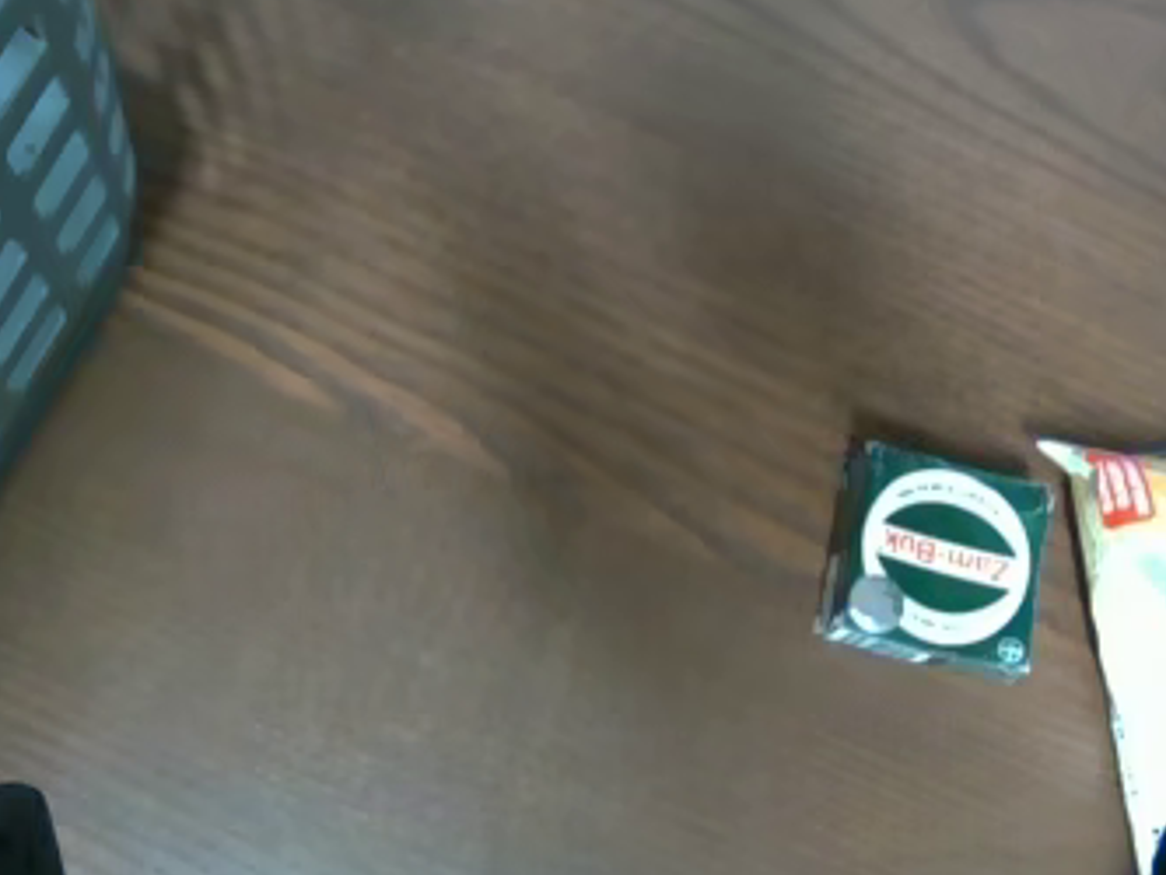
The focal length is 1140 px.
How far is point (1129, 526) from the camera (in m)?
0.353
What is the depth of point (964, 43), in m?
0.448
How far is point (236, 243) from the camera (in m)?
0.390
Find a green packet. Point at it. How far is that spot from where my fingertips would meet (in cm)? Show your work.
Where the fingertips would meet: at (590, 853), depth ≈ 9.5 cm
Green packet: at (936, 523), depth ≈ 35.9 cm
Forward = object depth - fingertip depth = 35.9 - 9.5 = 26.4 cm
Right of the fingertips ≈ 10.7 cm
Down from the fingertips ≈ -1.1 cm
Straight-line distance = √(forward² + right² + down²) = √(26.4² + 10.7² + (-1.1)²) = 28.5 cm
